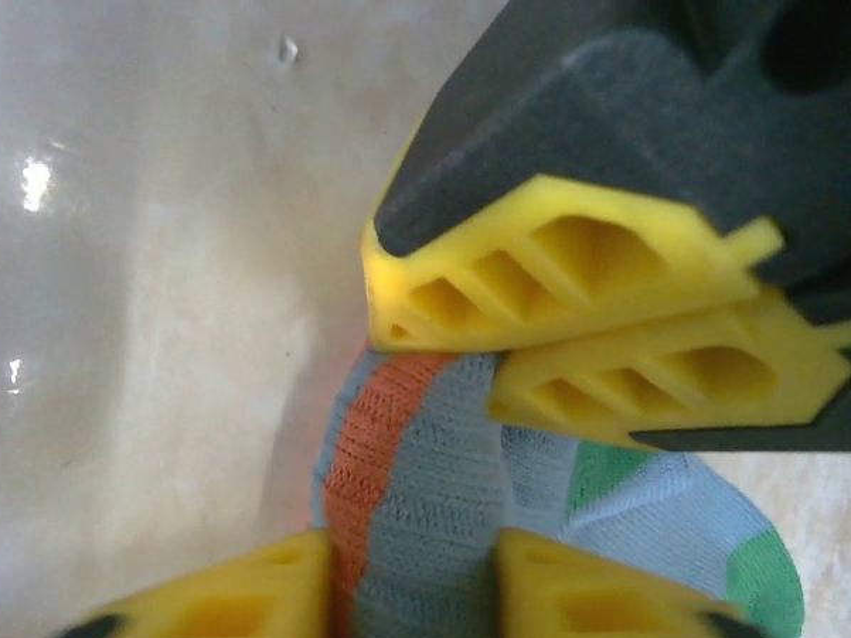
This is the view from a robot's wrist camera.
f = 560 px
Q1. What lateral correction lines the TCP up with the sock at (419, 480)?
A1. 0.1 centimeters right.

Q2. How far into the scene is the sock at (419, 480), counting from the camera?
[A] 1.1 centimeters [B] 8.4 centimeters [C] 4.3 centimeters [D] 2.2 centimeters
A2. [B]

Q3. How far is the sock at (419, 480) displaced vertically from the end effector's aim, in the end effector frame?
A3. 1.8 centimeters up.

